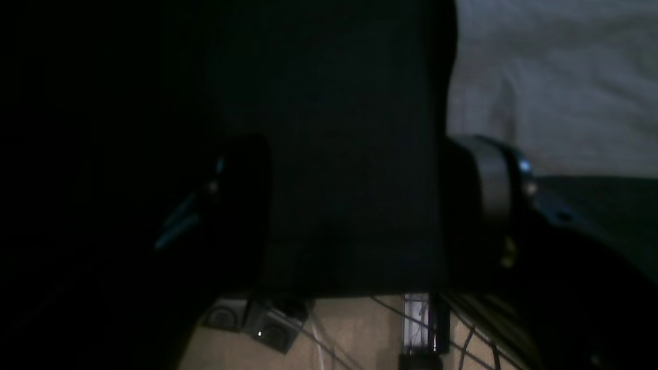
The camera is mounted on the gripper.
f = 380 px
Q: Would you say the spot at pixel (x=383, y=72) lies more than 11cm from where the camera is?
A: yes
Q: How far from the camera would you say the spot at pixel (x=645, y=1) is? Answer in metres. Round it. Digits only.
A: 0.19
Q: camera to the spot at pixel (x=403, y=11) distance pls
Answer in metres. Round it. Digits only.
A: 0.19
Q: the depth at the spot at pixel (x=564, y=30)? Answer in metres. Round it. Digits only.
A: 0.19
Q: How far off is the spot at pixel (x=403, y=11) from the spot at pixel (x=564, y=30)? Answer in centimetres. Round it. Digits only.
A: 9
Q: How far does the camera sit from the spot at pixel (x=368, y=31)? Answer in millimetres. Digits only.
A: 191
